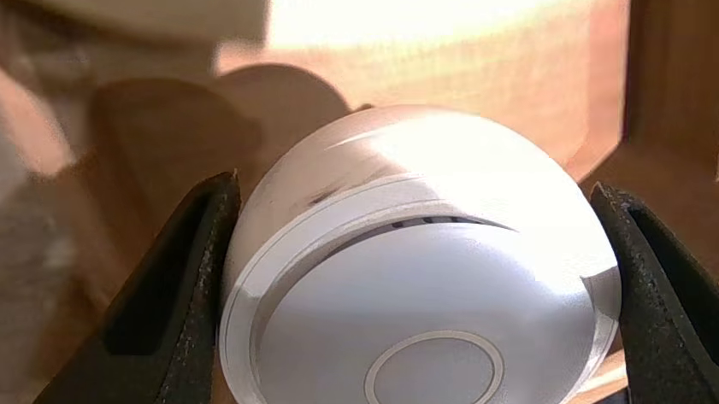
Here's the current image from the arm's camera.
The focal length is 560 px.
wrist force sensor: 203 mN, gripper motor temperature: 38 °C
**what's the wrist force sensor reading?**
the wrist force sensor reads 203 mN.

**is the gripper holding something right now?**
yes, it's got a rounded white object between its fingers.

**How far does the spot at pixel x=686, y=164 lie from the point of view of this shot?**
10.2 inches

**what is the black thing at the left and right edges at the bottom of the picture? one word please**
gripper

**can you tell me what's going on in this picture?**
a black two-fingered gripper is gripping a rounded white device with a circle on its flat face, with blurry wood-coloured surfaces and bright light behind it.

